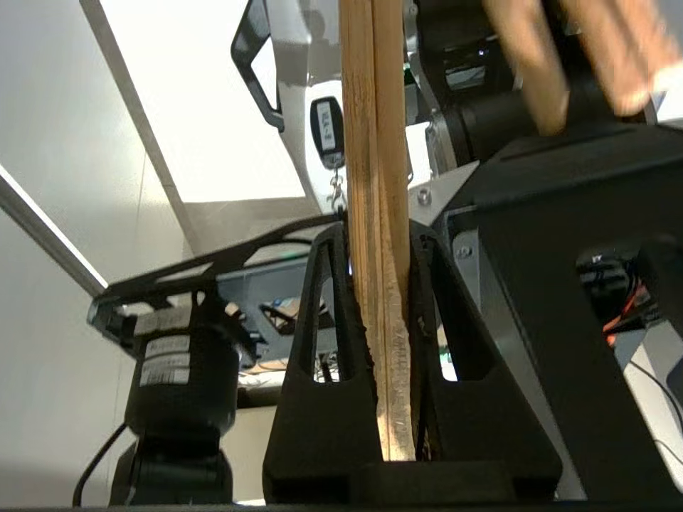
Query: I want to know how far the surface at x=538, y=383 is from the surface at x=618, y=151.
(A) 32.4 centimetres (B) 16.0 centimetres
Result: B
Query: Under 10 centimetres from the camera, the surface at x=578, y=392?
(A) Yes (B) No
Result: B
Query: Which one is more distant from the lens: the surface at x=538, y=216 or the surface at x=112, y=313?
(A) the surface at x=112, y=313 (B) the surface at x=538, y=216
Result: A
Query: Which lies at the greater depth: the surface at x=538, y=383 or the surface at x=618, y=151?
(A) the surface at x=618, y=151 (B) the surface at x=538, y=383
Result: A
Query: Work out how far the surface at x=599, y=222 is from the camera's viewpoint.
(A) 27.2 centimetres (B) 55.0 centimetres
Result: A
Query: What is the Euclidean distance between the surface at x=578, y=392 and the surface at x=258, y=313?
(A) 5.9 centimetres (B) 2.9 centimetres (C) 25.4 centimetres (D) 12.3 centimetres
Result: C
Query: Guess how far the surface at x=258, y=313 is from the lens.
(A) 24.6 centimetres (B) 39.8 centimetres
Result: B
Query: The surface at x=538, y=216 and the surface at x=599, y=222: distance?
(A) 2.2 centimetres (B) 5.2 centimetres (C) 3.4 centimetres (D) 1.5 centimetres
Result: C
